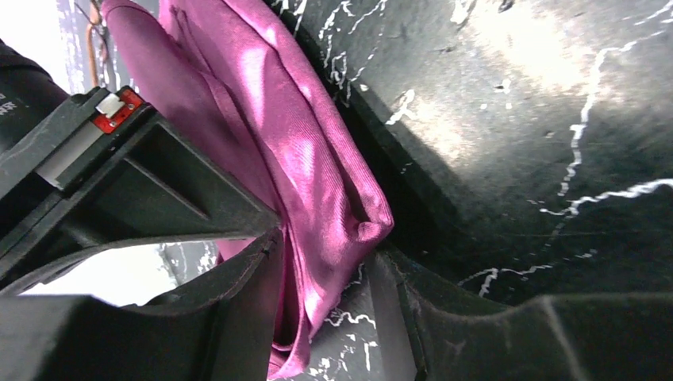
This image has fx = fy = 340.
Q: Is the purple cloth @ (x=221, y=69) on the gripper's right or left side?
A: left
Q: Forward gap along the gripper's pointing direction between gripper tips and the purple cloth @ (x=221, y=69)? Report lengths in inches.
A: 3.2 inches
